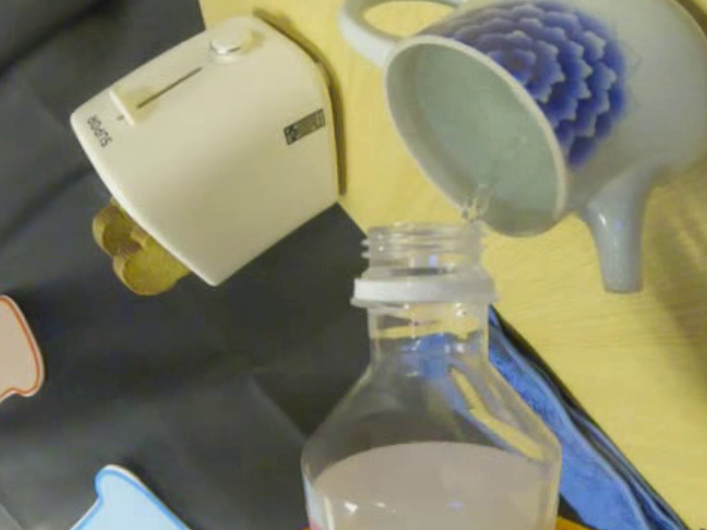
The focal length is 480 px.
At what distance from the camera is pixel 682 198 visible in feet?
0.51

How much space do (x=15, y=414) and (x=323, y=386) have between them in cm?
37.7

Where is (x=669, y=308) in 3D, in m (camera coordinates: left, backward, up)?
(-0.158, -0.201, -0.020)

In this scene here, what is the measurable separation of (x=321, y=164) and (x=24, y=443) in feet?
1.57

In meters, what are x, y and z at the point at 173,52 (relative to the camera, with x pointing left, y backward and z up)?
(0.122, -0.270, 0.162)

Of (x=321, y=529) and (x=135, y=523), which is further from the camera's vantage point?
(x=135, y=523)

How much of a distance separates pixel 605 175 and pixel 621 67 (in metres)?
0.03

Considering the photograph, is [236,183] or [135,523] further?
[135,523]

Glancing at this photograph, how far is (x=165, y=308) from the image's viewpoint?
1.553ft

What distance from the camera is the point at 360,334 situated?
0.49 metres

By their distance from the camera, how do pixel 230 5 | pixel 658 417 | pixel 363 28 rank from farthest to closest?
pixel 230 5, pixel 658 417, pixel 363 28

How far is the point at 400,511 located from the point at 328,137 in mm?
316

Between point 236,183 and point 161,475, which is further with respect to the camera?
point 161,475

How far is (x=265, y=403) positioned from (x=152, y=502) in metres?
0.18

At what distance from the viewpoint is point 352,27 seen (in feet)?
0.46

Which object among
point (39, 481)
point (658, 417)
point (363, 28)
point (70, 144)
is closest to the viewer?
point (363, 28)

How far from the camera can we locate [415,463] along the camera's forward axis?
8.6cm

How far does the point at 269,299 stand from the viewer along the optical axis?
0.49 m

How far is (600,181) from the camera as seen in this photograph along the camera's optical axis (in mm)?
106

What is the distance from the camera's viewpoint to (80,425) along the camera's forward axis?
1.408 feet

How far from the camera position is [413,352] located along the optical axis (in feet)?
0.32

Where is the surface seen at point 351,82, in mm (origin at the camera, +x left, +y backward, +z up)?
(5, -302, 141)

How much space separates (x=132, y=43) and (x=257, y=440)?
1.982 feet
